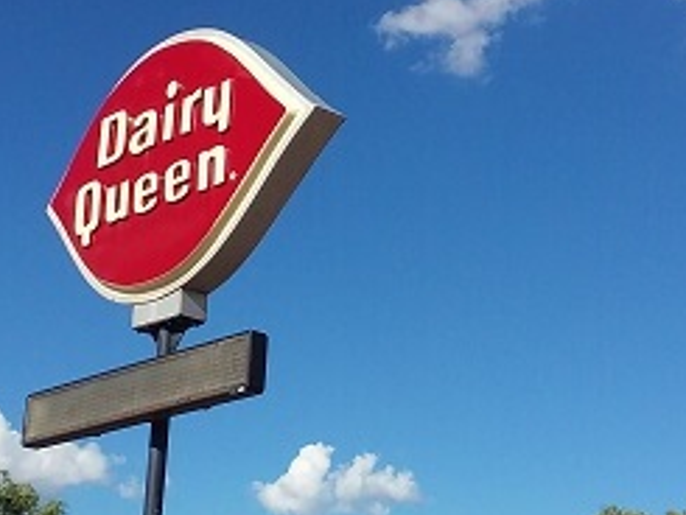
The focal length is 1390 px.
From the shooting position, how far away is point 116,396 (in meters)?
12.2

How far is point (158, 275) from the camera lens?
1269 cm

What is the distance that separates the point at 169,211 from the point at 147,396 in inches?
71.4

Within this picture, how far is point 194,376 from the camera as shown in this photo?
1148 cm

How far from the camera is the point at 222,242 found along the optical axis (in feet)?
39.9

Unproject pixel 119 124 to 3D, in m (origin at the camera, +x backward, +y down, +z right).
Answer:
(-13.74, -1.31, -2.22)

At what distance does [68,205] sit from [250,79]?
301 centimetres

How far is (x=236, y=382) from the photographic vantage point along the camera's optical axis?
11.0 m

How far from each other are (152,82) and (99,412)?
3.28m

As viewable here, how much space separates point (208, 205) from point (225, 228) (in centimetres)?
28

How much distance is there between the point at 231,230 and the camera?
475 inches

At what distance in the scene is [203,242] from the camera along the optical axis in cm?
1227

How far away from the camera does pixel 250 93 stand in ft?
39.7

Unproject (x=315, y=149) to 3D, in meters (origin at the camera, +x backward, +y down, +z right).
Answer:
(-11.77, -0.91, -0.24)

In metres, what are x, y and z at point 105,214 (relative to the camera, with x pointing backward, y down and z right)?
(-13.59, -0.43, -2.34)

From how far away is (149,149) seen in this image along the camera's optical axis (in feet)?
43.5

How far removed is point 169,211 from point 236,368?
7.35ft

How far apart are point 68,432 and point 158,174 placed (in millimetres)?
2526
